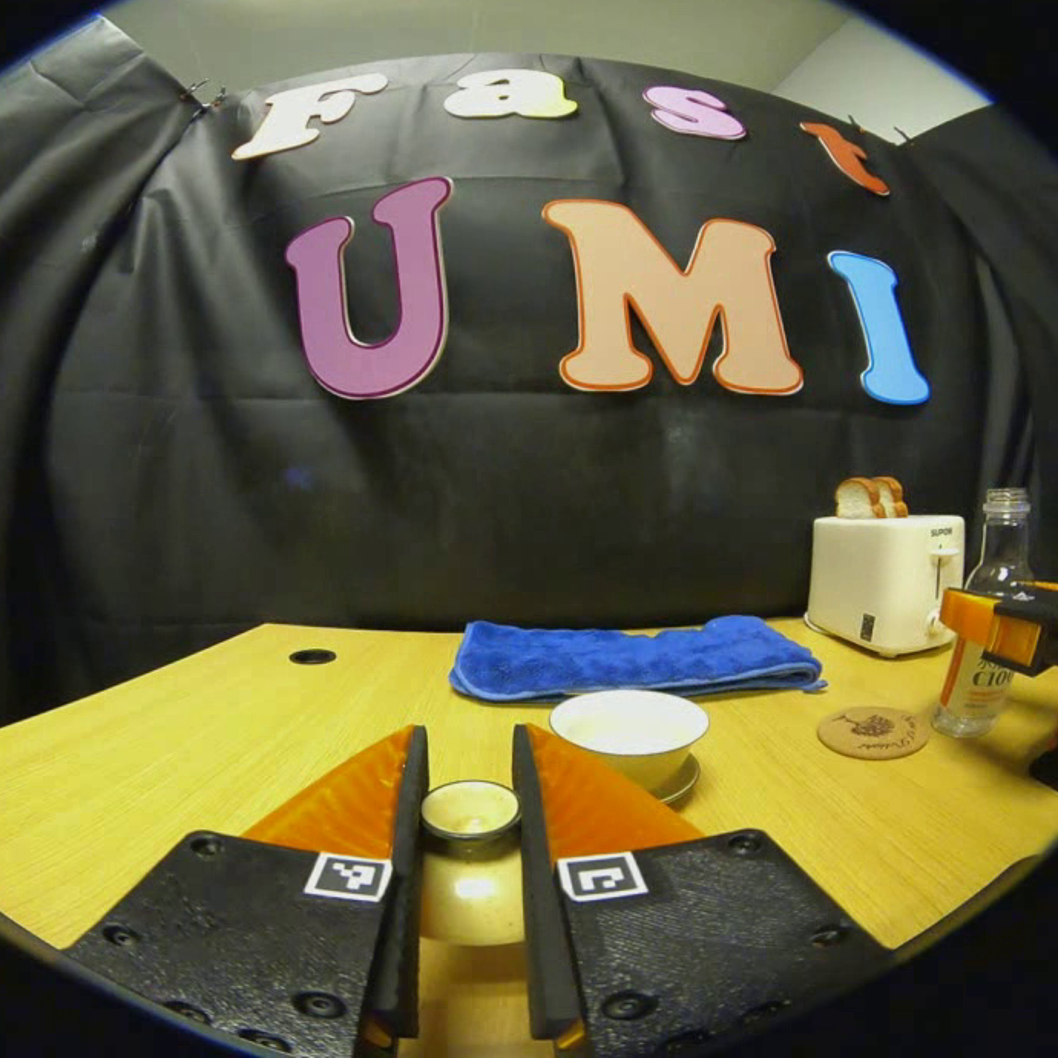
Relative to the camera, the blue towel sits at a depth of 40.3 centimeters.
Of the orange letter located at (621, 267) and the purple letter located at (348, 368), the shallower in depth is the orange letter.
